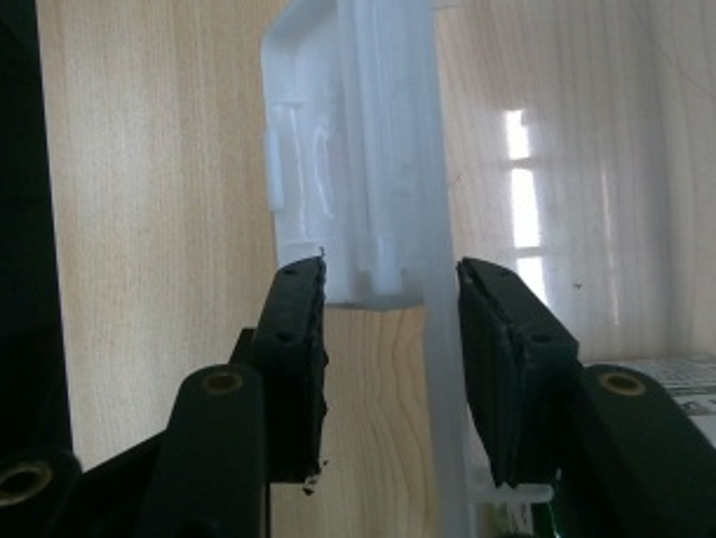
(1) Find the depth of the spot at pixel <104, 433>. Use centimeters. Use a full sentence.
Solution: The distance from the camera to the spot at pixel <104, 433> is 18.3 centimeters.
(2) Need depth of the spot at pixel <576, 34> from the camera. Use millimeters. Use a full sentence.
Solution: The camera is separated from the spot at pixel <576, 34> by 167 millimeters.
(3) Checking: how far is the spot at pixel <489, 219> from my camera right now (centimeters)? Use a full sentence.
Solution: In this image, the depth of the spot at pixel <489, 219> is roughly 17.0 centimeters.
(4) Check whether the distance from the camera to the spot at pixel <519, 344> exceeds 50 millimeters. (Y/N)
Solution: Y.
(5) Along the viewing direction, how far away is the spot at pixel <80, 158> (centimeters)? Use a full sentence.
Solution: The spot at pixel <80, 158> is at a depth of 18.3 centimeters.
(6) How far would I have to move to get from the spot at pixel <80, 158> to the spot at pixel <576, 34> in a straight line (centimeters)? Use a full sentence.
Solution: The Euclidean distance from the spot at pixel <80, 158> to the spot at pixel <576, 34> measures 17.7 centimeters.
